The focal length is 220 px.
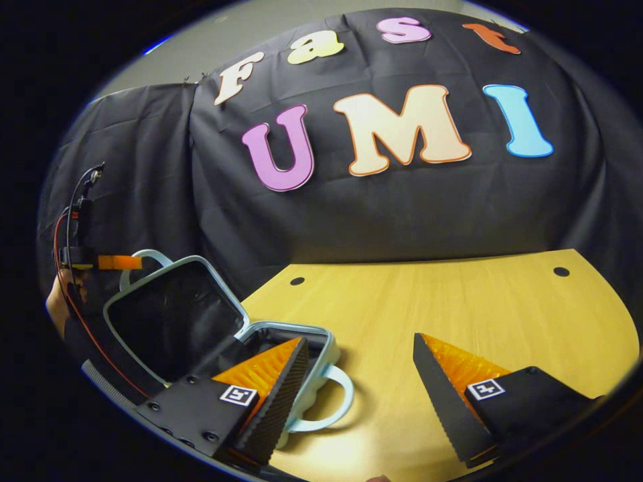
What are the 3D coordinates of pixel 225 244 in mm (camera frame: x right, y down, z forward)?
(-462, 17, 950)

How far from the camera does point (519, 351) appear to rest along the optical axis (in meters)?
0.207

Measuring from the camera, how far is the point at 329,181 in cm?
65.7

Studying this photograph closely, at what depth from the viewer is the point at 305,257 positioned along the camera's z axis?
81.8 centimetres

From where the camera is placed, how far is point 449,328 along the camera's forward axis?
0.349 meters

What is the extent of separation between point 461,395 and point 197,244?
1036 mm

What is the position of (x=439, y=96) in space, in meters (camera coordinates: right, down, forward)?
(0.322, -0.500, 0.424)

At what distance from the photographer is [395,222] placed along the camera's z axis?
626 mm

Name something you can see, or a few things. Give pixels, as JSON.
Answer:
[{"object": "suitcase", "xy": [311, 337]}]

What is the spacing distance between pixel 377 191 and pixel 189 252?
2.645 ft

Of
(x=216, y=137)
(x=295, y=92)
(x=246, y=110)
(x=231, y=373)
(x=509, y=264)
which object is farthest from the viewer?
(x=216, y=137)

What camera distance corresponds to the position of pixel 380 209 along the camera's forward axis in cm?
62.8

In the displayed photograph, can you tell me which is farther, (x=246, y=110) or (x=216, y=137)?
(x=216, y=137)

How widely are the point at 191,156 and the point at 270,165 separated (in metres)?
0.540

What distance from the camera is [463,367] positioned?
3.04 inches

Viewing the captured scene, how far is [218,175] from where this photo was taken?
83.4 centimetres

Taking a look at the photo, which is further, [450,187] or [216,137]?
[216,137]

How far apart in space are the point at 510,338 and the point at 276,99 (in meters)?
1.051
